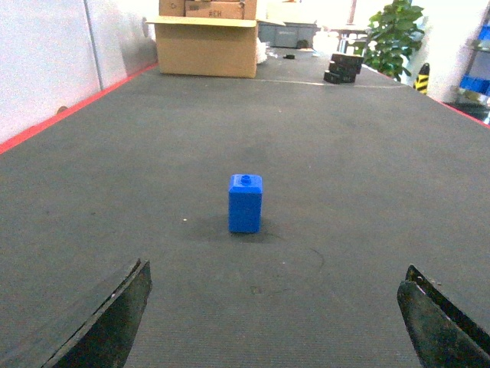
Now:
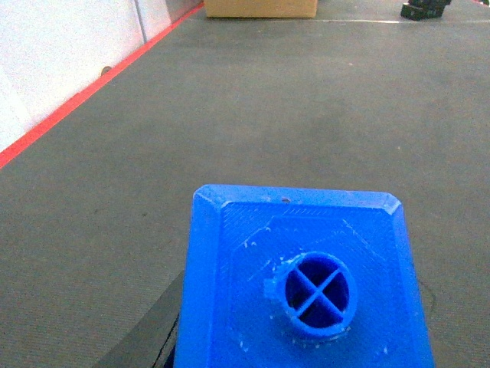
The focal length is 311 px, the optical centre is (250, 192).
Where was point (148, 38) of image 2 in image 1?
[105, 87]
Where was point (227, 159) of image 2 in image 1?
[169, 175]
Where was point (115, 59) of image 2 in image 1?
[71, 101]
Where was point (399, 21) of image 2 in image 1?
[321, 83]
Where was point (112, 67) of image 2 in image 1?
[68, 107]
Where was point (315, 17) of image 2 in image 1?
[255, 77]
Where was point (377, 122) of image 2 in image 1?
[296, 150]
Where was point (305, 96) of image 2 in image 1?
[239, 132]
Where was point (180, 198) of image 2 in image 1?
[125, 201]
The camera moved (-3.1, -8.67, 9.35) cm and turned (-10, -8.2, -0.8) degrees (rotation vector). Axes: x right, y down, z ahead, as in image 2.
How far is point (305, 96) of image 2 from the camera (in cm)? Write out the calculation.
Match in image 1: (239, 132)
Lens distortion: small
With the camera's turn undone = (239, 132) rotated by (10, 8.2, 0.8) degrees = (286, 73)
Parallax in y = 73 - 96 = -23 px
Pixels from centre = 73 - 192 = -119 px
Depth = (focal length * move down - pixels from centre * move ahead) / parallax = (311 * (-8.67) - (-119) * 9.35) / (-23) = (-2696.37 - (-1112.65)) / (-23) = -1583.72 / (-23) = 68.9 cm
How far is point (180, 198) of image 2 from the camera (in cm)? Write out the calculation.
Match in image 1: (125, 201)
Lens distortion: small
With the camera's turn undone = (125, 201) rotated by (10, 8.2, 0.8) degrees = (174, 146)
Parallax in y = 146 - 198 = -52 px
Pixels from centre = 146 - 192 = -46 px
Depth = (focal length * move down - pixels from centre * move ahead) / parallax = (311 * (-8.67) - (-46) * 9.35) / (-52) = (-2696.37 - (-430.1)) / (-52) = -2266.27 / (-52) = 43.6 cm
